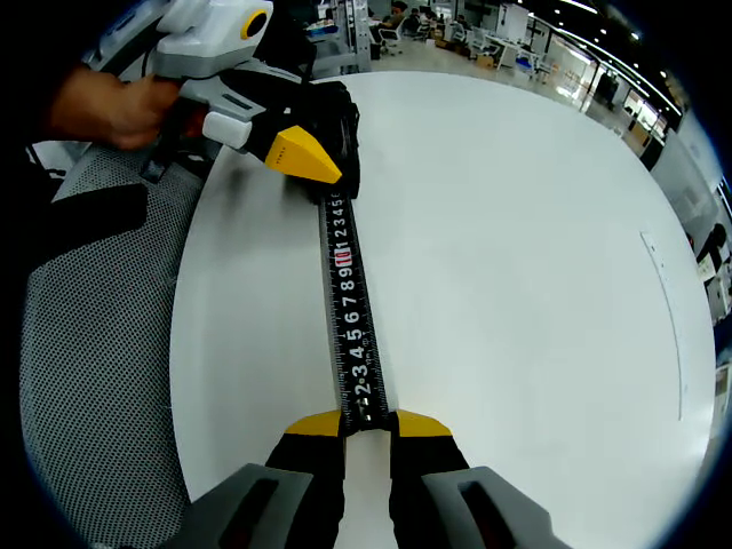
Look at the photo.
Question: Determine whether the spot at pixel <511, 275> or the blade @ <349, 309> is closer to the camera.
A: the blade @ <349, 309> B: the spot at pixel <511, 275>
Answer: A

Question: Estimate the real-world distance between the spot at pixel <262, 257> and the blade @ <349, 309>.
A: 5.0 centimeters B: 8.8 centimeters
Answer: B

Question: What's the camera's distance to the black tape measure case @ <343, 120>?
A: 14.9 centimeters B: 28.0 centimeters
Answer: A

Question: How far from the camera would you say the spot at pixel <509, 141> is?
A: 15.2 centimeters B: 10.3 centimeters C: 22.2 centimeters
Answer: C

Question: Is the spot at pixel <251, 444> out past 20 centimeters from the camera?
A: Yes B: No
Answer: B

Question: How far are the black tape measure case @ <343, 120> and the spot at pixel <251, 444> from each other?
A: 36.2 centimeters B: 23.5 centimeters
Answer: B

